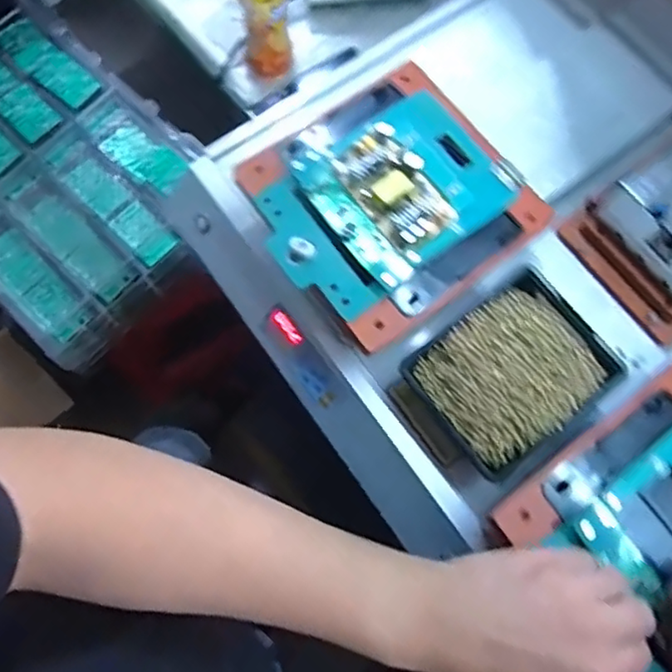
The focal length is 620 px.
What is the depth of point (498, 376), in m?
0.48
